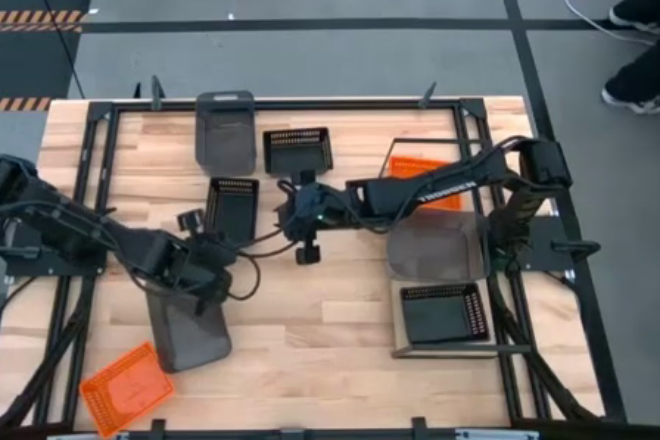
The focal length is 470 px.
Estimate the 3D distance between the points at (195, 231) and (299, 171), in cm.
22.8
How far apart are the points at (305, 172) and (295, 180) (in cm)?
2.5
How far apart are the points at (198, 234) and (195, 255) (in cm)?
7.0
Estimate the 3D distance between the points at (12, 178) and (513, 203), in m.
0.82
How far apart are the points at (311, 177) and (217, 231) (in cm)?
21.0
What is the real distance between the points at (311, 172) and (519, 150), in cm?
36.0
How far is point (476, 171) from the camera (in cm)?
68.9
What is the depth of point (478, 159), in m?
0.69
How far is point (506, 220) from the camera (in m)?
0.89
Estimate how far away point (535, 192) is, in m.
0.68
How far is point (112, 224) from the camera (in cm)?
70.3
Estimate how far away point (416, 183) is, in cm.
74.5
